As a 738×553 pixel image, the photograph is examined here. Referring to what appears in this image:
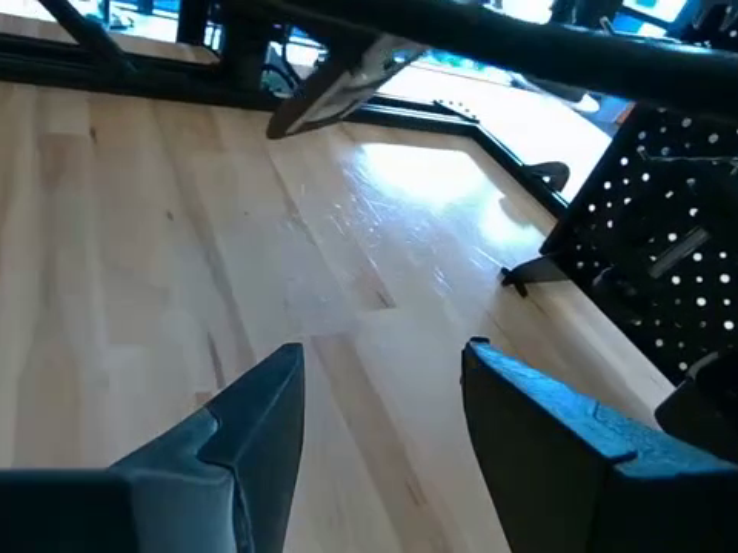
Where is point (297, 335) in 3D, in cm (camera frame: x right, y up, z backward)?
(-5.1, -4.2, -35.1)

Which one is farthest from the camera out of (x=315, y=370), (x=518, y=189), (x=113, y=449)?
(x=518, y=189)

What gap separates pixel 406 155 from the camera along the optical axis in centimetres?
64.7

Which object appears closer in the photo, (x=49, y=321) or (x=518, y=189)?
(x=49, y=321)

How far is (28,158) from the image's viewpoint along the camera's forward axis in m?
0.394

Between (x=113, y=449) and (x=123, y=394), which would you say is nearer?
(x=113, y=449)

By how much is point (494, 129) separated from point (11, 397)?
73.3 cm

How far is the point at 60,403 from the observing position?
256 millimetres

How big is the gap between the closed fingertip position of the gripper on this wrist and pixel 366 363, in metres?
0.248

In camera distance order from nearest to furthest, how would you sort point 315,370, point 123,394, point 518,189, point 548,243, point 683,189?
point 123,394
point 315,370
point 683,189
point 548,243
point 518,189

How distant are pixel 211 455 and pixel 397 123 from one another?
69.5cm

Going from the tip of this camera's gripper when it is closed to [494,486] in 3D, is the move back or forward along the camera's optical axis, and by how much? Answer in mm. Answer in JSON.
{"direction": "back", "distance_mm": 20}

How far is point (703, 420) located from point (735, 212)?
0.561 feet

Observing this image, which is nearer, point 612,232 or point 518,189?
point 612,232

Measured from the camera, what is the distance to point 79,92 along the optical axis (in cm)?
50.0

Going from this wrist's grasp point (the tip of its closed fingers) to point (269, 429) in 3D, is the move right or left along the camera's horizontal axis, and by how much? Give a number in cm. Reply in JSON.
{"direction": "left", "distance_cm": 1.9}

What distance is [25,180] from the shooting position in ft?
1.228

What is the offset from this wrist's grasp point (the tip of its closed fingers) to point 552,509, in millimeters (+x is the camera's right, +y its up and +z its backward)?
(22, -14, 39)

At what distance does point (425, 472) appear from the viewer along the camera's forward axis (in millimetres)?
303

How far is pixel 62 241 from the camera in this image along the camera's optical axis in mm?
341

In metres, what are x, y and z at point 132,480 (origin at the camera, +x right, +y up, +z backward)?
(-0.017, -0.015, -0.035)

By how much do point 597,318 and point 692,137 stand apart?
0.602ft

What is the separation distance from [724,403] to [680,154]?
0.205 metres

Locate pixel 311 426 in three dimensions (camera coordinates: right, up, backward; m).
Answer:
(-0.035, -0.091, -0.299)

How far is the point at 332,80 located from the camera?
0.738 ft

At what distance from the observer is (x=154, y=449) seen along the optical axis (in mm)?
61

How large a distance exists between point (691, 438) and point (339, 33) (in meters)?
0.308
